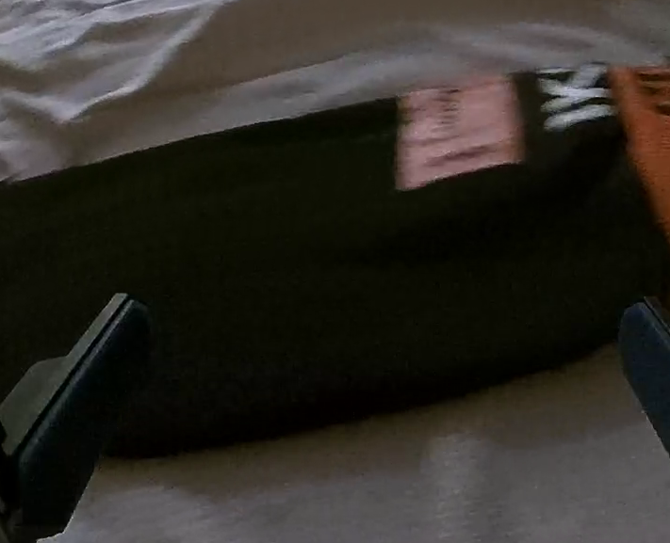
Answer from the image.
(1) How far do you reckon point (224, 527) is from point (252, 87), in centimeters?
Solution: 18.0
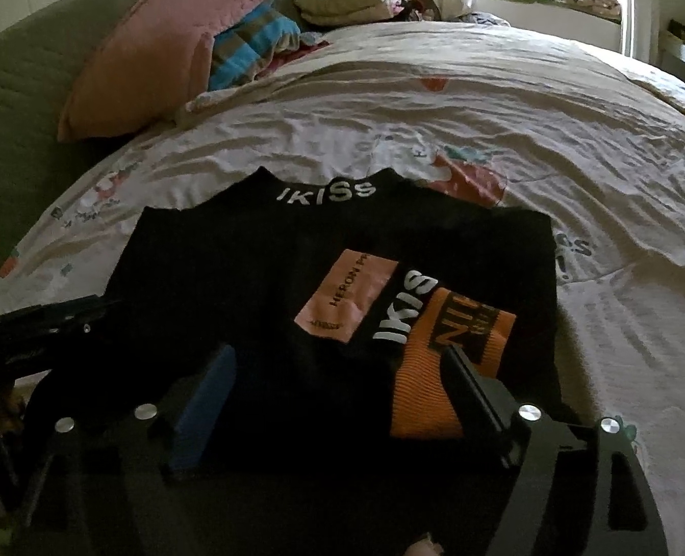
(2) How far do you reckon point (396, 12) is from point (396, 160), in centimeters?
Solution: 155.8
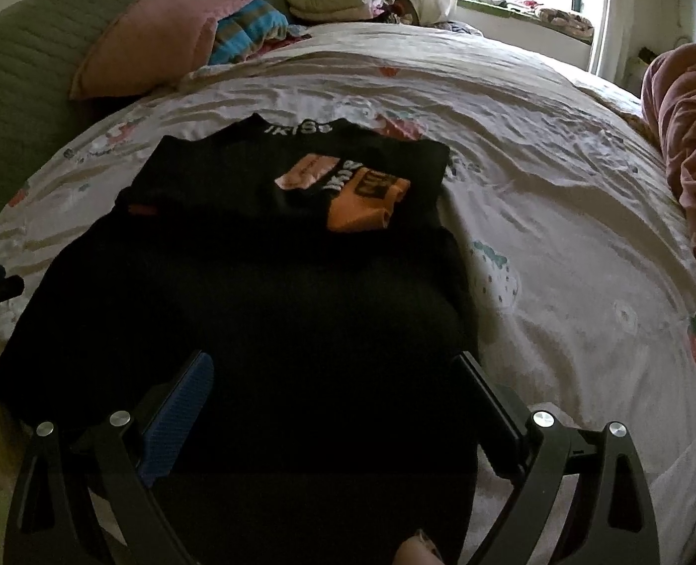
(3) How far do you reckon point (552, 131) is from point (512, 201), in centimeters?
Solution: 26.4
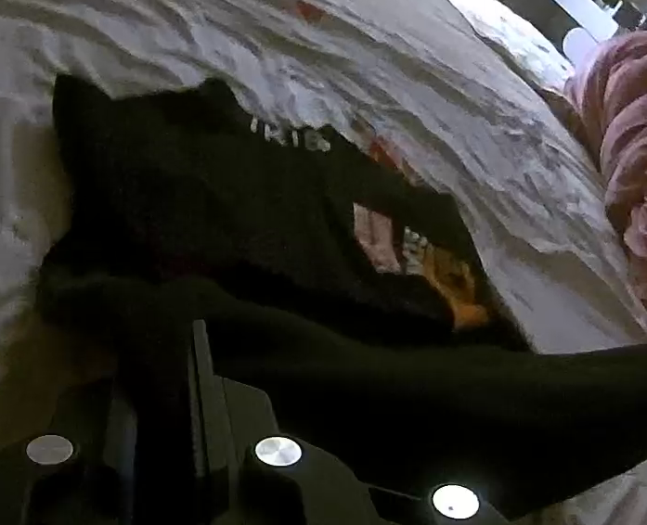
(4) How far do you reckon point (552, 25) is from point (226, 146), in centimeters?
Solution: 308.0
